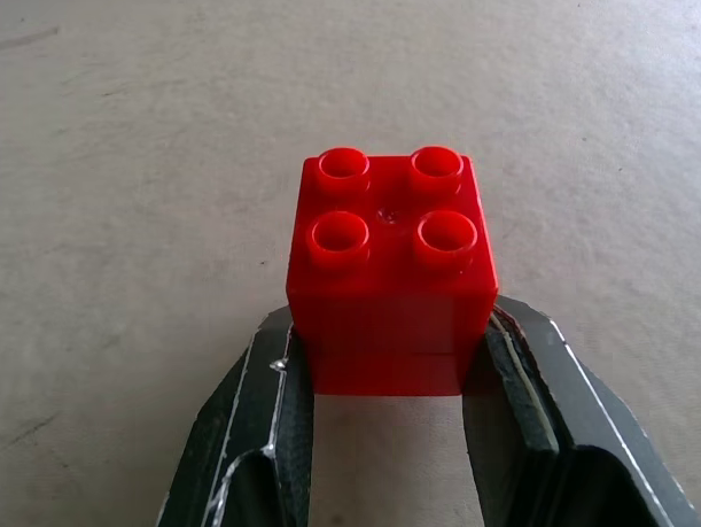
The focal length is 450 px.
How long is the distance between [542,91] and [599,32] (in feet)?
0.147

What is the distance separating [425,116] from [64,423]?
0.132m

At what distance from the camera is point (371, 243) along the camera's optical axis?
0.240 feet

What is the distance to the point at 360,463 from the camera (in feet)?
0.293

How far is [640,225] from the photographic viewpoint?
0.411 feet

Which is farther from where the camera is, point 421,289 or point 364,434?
point 364,434

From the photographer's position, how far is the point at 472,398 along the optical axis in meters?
0.079

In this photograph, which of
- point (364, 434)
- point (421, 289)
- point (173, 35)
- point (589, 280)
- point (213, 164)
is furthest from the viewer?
point (173, 35)

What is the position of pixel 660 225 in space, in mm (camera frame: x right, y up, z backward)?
(86, 11, -125)

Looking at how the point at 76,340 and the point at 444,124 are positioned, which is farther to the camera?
the point at 444,124

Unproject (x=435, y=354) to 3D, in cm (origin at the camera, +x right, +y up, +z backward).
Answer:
(1.5, -1.6, -7.9)

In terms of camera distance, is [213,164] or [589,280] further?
[213,164]

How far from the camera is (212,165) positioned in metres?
0.141

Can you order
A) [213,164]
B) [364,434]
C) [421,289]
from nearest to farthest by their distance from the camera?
1. [421,289]
2. [364,434]
3. [213,164]

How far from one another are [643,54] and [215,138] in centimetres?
15.8

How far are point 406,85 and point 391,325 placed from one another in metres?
0.113

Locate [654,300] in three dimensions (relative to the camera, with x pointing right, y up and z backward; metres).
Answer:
(0.076, -0.009, -0.113)

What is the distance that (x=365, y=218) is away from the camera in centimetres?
7.6

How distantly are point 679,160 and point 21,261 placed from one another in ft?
0.636

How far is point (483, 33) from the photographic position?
17.5 cm

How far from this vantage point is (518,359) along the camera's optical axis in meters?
0.068

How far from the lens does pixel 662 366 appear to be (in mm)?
104

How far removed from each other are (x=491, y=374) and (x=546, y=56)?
14.4cm
